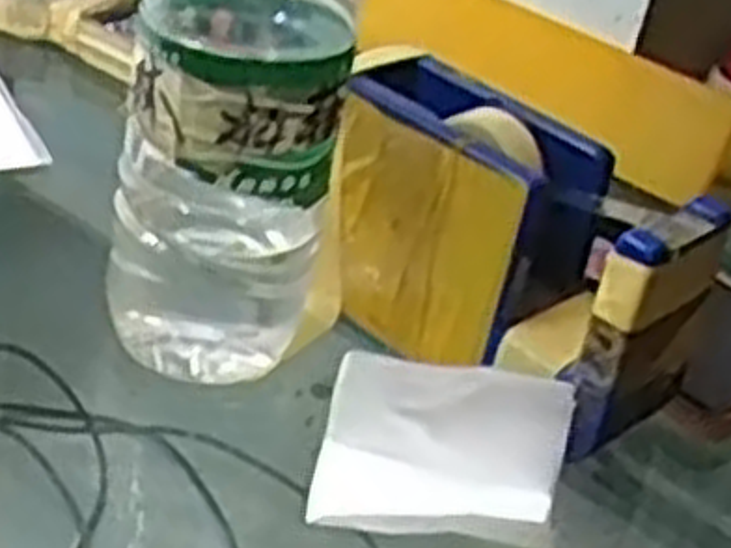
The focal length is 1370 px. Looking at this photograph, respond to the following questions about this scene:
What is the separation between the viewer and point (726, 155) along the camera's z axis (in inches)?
24.65

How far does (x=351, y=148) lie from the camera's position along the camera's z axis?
0.456 meters

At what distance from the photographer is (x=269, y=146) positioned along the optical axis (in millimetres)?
384

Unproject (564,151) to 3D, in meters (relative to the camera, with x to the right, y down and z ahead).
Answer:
(0.062, -0.039, 0.444)

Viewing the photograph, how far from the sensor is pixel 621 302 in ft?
1.312

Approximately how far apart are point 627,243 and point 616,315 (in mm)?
21

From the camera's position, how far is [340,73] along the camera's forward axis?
387 mm

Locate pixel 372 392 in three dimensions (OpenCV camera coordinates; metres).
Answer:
(0.001, 0.034, 0.404)

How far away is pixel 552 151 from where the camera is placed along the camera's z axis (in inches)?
17.49

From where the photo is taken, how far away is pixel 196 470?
25.48 inches

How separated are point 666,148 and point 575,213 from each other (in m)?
0.206

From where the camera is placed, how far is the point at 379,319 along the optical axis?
46.4 centimetres

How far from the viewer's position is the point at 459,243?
435 mm

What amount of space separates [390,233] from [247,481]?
0.221 metres

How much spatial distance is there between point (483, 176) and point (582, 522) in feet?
0.965

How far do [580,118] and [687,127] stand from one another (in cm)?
5.6

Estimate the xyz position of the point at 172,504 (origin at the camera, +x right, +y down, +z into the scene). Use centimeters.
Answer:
(-8.9, 10.6, 63.8)
